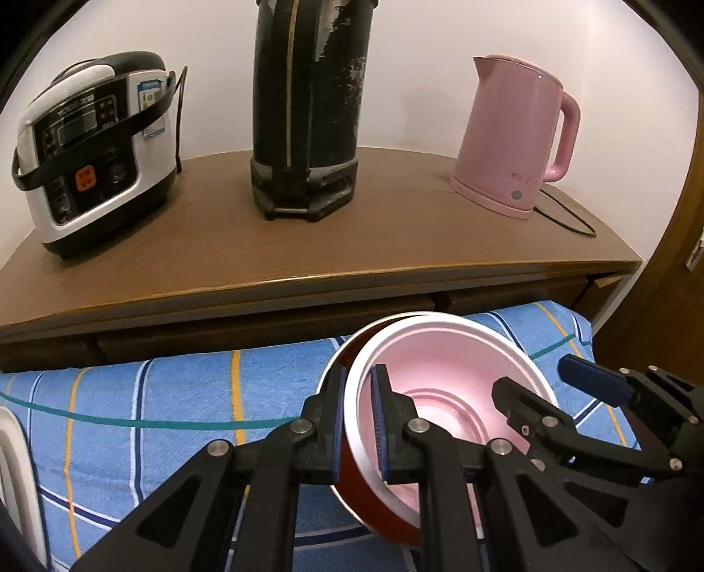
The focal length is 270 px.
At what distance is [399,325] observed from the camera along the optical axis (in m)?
0.137

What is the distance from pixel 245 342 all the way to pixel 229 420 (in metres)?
0.072

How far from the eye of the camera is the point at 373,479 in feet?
0.258

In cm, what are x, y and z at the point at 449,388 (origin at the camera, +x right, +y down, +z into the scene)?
(6.0, 5.4, 15.6)

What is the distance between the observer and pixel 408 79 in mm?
397

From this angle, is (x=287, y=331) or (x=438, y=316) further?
(x=287, y=331)

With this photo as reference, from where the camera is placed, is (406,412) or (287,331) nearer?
(406,412)

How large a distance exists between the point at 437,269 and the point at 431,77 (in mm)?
484

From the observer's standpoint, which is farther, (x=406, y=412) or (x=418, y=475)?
(x=406, y=412)

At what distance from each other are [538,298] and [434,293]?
174 millimetres

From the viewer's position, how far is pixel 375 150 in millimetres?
482

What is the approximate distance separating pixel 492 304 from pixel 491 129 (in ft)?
0.772

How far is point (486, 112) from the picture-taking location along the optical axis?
0.869 feet

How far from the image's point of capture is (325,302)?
20.2 centimetres

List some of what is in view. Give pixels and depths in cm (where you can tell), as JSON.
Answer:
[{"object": "brown cabinet", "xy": [308, 237], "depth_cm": 22.1}, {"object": "blue striped cloth", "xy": [154, 396], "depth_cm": 14.5}, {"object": "rice cooker", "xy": [93, 149]}, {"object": "dark red bowl", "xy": [357, 489], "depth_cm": 8.1}, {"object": "pink bowl", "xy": [445, 365], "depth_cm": 15.4}, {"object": "tall black flask", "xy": [308, 109], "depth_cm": 16.5}]

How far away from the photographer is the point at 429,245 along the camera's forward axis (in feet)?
0.766

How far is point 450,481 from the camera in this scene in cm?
5.4

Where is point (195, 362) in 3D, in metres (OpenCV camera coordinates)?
(-0.119, 0.044, 0.173)
